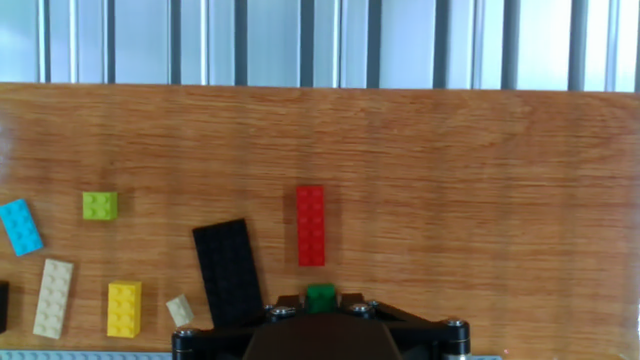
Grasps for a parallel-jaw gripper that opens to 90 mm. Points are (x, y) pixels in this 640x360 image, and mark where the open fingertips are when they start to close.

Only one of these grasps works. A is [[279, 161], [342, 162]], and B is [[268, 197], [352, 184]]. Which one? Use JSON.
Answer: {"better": "B", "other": "misses"}

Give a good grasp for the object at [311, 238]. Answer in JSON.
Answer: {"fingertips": [[280, 225], [342, 225]]}

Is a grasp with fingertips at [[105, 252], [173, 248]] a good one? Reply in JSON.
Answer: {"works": false, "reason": "misses"}

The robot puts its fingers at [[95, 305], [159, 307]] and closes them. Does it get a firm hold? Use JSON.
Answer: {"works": true}

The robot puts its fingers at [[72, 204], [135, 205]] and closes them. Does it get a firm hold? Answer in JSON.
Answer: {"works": true}

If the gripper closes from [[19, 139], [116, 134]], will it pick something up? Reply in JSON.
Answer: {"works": false, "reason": "misses"}

